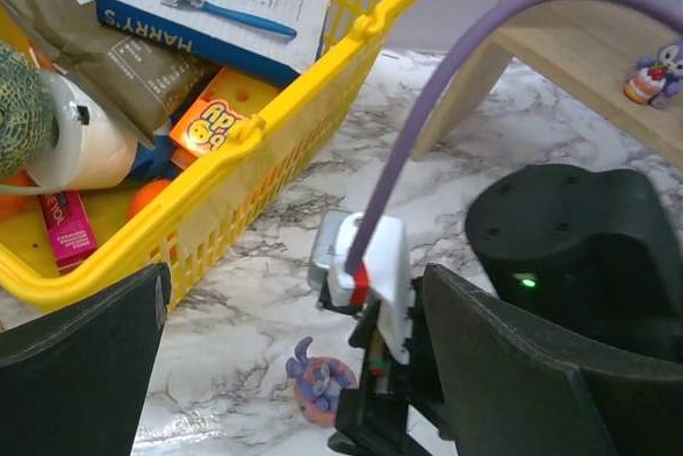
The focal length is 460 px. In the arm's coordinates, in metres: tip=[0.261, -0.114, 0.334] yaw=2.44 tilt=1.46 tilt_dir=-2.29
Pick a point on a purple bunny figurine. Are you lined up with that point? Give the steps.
Purple bunny figurine: pixel (323, 376)
Where the gripper would land, going straight down: (236, 431)
Error right in the image ≈ 0.071 m
Error up in the image ≈ 0.042 m
Image right, in the arm's axes = (cos(yaw), sin(yaw)) = (cos(2.44), sin(2.44)) = (-0.764, 0.645)
Image up, in the arm's axes = (-sin(yaw), cos(yaw)) = (-0.645, -0.764)
Move = error right × image right + error up × image up = 0.071 × (-0.764, 0.645) + 0.042 × (-0.645, -0.764) = (-0.081, 0.014) m
Goal = tip + move = (0.261, -0.114) + (-0.081, 0.014) = (0.180, -0.100) m
Length of the move = √((-0.081)² + 0.014²) = 0.082 m
Lined up (within 0.02 m)? 0.082 ≥ 0.02, so no
